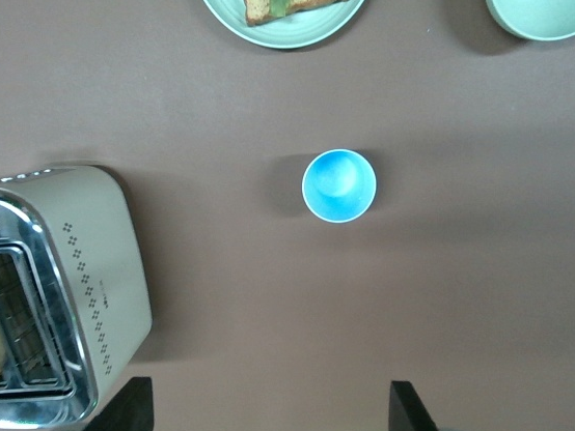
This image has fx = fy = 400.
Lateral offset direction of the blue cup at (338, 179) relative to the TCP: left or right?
right
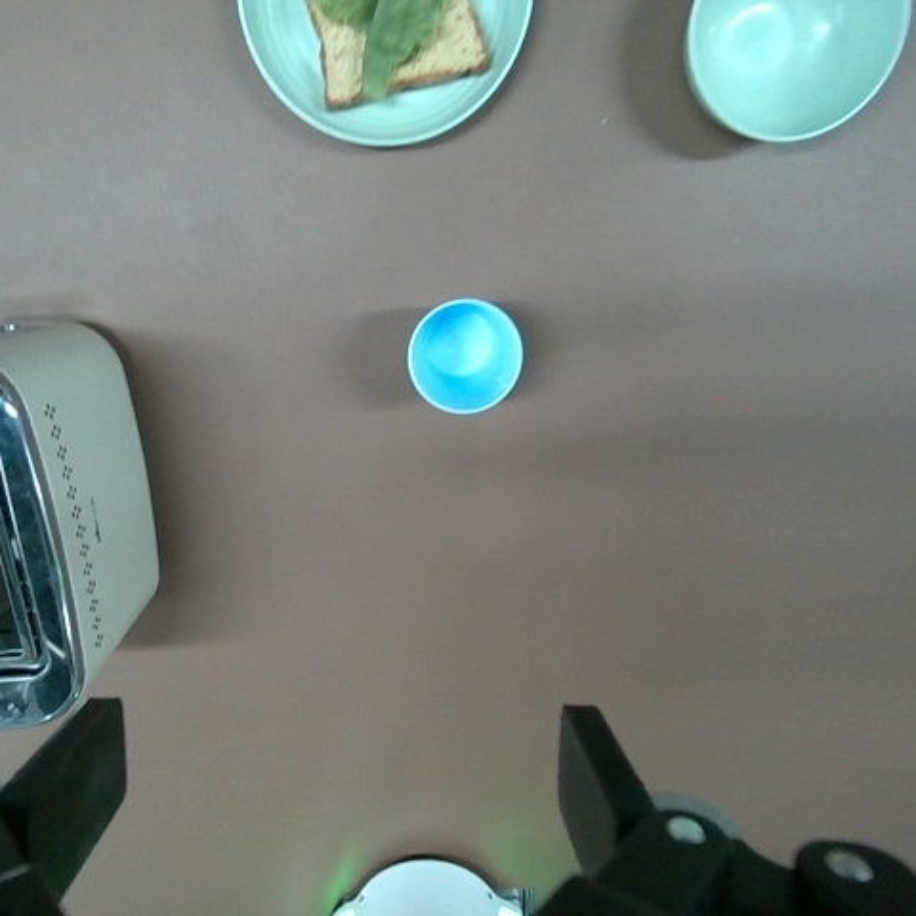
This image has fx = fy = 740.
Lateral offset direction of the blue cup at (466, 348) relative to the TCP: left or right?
right
